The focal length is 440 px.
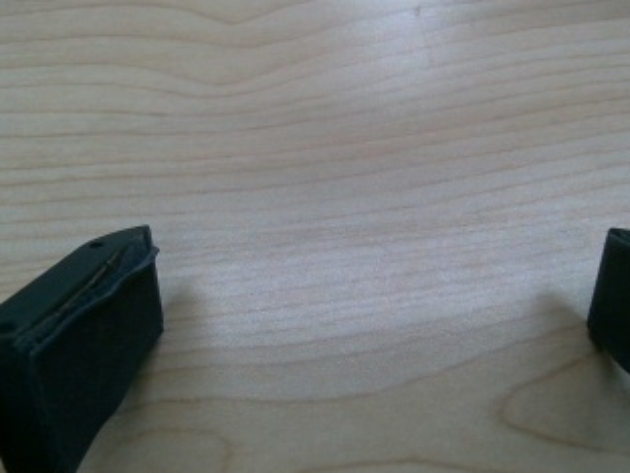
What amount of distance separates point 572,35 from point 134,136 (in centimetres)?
14.0

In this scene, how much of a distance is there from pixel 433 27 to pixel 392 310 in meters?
0.096

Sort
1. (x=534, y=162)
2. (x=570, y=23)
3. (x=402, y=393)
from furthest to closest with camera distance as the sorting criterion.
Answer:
1. (x=570, y=23)
2. (x=534, y=162)
3. (x=402, y=393)

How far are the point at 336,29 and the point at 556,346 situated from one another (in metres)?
0.113

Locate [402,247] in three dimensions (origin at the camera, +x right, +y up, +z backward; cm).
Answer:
(2.2, -0.3, -10.8)

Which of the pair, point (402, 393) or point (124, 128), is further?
point (124, 128)

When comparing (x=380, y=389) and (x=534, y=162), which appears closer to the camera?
(x=380, y=389)

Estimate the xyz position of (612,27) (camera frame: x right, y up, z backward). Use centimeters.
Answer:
(9.7, 6.8, -13.8)

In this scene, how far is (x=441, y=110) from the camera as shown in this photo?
4.96 inches

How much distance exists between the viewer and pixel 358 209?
11.3cm

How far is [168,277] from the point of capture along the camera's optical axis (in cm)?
10.8

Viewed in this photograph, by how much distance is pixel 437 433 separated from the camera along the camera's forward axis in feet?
0.293

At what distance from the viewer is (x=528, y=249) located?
10.6 centimetres

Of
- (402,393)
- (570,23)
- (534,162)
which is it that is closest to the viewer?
(402,393)

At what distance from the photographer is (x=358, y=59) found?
0.446ft

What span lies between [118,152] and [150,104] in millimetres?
18

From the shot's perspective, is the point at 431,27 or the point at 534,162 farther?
the point at 431,27

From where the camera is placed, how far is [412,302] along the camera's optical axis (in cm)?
10.2

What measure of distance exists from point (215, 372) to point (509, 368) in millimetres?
65

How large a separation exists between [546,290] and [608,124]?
2.24 inches

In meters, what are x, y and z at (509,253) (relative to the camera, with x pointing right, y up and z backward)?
(0.048, -0.004, -0.106)

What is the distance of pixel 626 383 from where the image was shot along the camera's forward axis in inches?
3.56

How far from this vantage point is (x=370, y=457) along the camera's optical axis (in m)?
0.088
